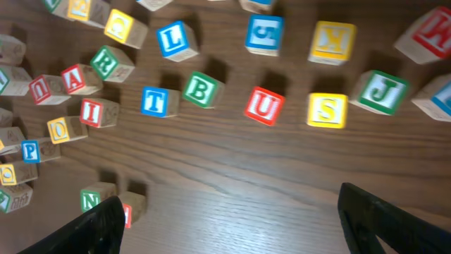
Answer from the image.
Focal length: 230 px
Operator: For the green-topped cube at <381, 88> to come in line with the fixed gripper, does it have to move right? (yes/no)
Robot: No.
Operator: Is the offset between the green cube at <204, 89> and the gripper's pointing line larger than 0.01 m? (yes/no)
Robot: Yes.
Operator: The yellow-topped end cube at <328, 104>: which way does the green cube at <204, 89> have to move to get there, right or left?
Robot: Right.
